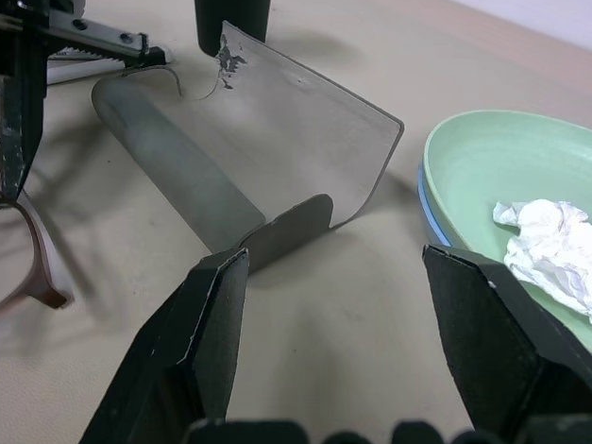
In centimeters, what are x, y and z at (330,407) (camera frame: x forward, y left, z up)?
(13.0, -1.2, -6.5)

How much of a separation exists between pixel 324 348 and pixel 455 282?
0.247ft

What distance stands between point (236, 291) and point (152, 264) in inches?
3.53

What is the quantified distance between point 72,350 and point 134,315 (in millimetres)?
24

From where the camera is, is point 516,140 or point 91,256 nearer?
point 91,256

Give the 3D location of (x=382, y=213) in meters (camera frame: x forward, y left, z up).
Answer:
(0.204, -0.047, 0.004)

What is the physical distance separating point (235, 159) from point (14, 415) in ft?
0.50

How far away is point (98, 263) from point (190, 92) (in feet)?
0.51

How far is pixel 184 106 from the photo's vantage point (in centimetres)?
25.3

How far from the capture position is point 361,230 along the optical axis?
192 mm

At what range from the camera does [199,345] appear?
0.207 feet

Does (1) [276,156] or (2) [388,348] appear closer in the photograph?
(2) [388,348]

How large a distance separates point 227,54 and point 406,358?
215 mm

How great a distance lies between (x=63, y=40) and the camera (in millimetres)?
169

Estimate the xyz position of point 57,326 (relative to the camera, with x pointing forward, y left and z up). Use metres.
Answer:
(0.138, 0.090, -0.039)

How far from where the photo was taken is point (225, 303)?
77 millimetres

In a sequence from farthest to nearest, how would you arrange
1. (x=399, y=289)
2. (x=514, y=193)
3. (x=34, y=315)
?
1. (x=514, y=193)
2. (x=399, y=289)
3. (x=34, y=315)

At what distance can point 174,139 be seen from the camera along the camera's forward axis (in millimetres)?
186

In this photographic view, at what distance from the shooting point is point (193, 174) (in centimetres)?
17.1

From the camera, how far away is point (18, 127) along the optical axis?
0.520 feet

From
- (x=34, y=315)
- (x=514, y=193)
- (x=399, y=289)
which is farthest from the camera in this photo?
(x=514, y=193)

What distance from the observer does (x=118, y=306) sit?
0.484ft

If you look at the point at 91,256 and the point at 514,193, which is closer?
the point at 91,256
